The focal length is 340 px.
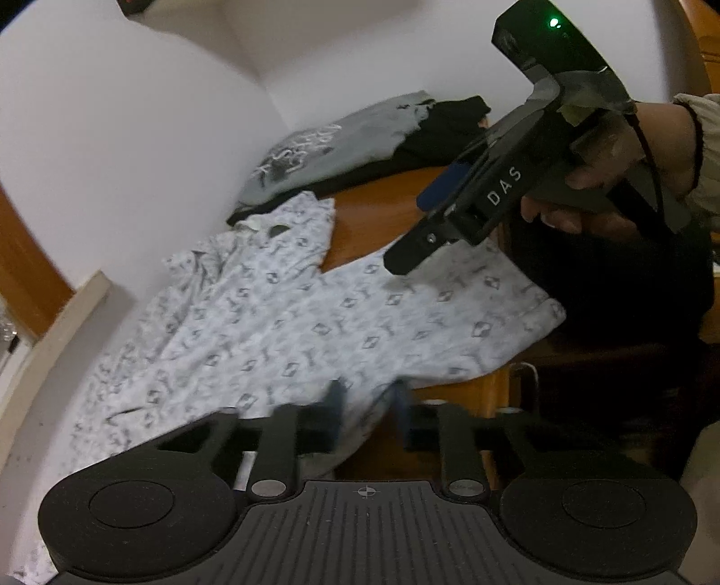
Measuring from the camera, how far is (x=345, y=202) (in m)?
0.402

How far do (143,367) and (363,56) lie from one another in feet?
2.207

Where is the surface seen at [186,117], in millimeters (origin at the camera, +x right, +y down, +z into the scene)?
(-314, -329, 459)

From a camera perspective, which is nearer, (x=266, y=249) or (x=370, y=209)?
(x=266, y=249)

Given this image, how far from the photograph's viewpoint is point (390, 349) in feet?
0.625

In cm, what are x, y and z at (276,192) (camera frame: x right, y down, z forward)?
(-14.0, -17.7, 48.9)

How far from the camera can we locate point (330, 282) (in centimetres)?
26.2

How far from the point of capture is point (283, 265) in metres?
0.290

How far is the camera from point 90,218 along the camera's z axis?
1.047ft

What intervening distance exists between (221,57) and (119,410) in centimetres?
69.3

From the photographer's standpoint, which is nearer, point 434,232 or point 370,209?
point 434,232

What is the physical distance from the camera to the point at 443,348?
0.585ft

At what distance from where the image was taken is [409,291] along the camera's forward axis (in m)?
0.224

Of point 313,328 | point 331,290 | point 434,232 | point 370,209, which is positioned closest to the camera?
point 434,232

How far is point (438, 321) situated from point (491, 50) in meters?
0.625

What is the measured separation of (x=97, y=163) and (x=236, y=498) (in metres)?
0.495

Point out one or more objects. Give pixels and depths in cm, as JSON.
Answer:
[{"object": "shirt", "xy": [279, 324], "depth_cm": 23.9}]

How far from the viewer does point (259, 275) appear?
0.287 metres
